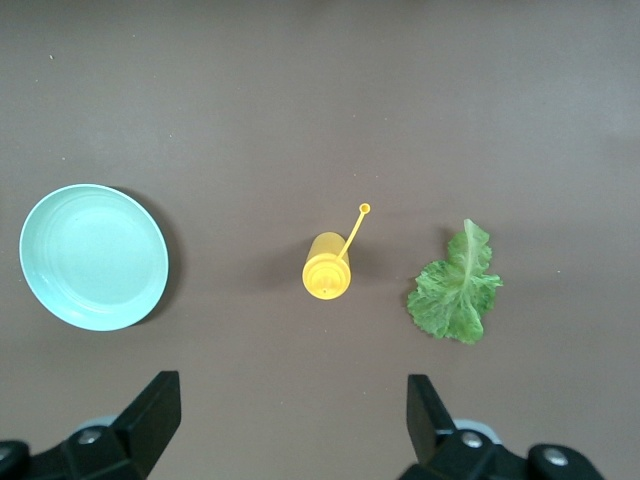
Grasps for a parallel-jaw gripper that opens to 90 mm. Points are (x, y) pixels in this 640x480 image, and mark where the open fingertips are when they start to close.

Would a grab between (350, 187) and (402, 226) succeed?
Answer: No

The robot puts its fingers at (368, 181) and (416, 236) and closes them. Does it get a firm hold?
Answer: No

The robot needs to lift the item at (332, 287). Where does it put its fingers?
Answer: [[296, 269], [357, 264]]

